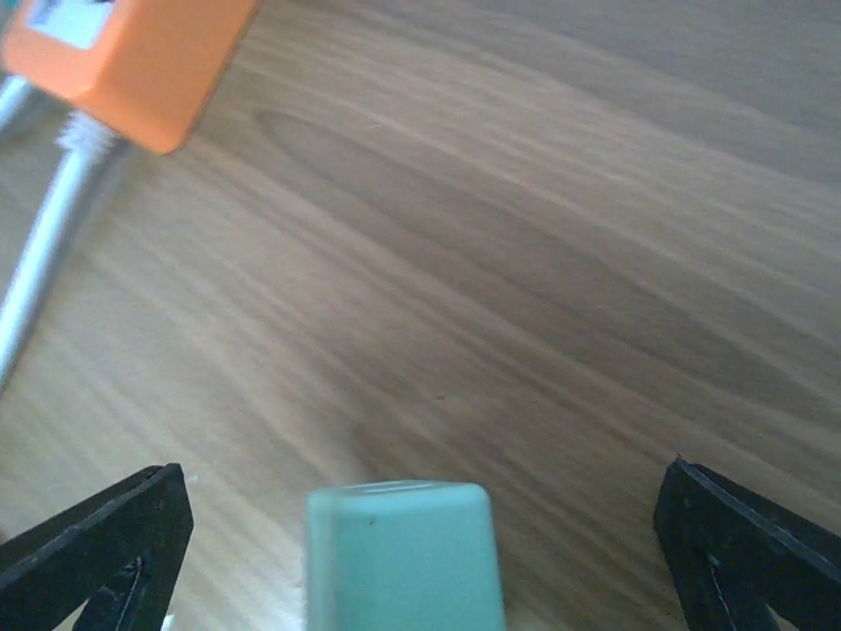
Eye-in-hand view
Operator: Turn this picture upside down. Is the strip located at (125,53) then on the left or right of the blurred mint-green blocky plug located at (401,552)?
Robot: Right
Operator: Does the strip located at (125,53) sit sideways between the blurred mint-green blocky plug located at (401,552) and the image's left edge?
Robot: Yes
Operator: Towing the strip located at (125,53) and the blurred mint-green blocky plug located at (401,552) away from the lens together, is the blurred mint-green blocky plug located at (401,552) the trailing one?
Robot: Yes
